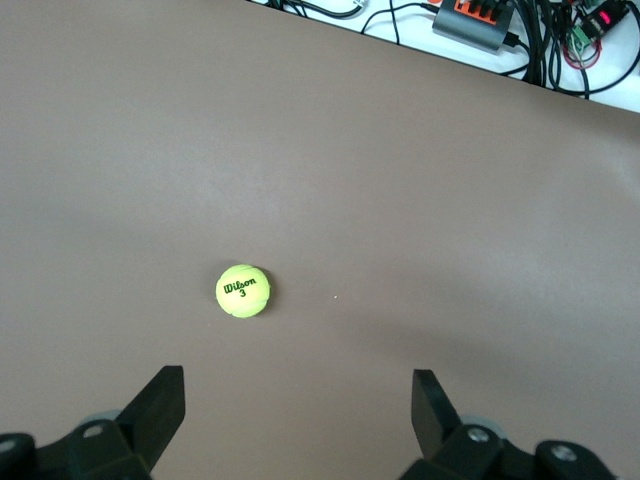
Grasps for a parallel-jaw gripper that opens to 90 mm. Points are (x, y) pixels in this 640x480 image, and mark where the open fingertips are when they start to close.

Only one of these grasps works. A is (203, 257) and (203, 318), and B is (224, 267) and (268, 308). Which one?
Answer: B

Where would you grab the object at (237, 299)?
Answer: [[227, 261], [262, 318]]

